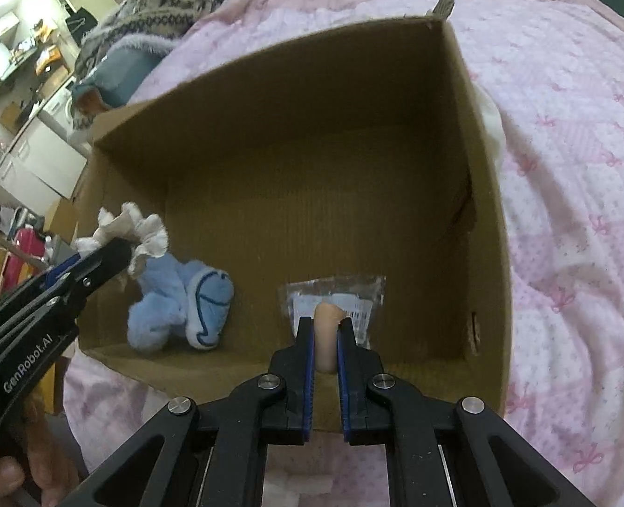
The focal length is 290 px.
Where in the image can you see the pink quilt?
[608, 211]

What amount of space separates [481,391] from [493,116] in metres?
0.228

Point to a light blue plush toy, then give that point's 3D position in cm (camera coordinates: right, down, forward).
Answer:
(184, 304), at (-9.2, 3.7, 19.1)

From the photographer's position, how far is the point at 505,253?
0.080 m

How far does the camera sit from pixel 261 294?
219mm

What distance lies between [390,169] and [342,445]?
0.195 meters

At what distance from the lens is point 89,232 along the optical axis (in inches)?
7.44

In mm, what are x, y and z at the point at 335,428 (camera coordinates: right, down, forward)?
(9, 71, 101)

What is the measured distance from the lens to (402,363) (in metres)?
0.168

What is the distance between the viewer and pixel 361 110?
181 mm

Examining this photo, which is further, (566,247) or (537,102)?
(537,102)

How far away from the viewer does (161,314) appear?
0.173m

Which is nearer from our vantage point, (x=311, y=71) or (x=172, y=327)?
(x=311, y=71)

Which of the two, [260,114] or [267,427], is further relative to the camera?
[260,114]

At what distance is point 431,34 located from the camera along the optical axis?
0.331 ft

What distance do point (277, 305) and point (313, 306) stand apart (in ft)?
0.109

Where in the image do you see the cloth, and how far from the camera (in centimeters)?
(142, 230), 14.7 centimeters

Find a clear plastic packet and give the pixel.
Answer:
(342,300)

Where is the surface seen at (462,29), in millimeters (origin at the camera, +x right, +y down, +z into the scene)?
(247, -380, 321)

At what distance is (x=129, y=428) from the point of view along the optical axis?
21.6cm

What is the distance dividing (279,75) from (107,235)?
13.6cm
